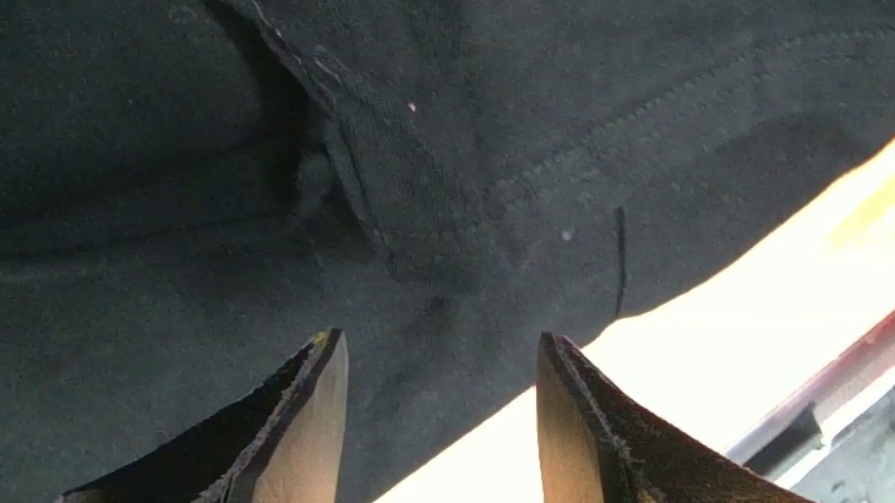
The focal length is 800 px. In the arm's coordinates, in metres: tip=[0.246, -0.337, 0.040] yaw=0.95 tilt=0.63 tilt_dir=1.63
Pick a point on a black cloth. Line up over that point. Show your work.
Black cloth: at (423, 119)
Where the gripper would land: (378, 288)
Gap right in the picture ~ 0.003 m
Gap up in the picture ~ 0.042 m
Picture right, in the arm's axes = (cos(yaw), sin(yaw)) = (cos(0.95), sin(0.95)) = (0.582, 0.813)
Picture up, in the arm's axes = (-sin(yaw), cos(yaw)) = (-0.813, 0.582)
Move = gap right * picture right + gap up * picture up = 0.003 * (0.582, 0.813) + 0.042 * (-0.813, 0.582) = (-0.032, 0.027) m
New position = tip + move = (0.246, -0.337) + (-0.032, 0.027) = (0.214, -0.310) m
Length of the move = sqrt((-0.032)**2 + 0.027**2) = 0.042 m
Lined up already (within 0.02 m)? 0.042 >= 0.02, so no
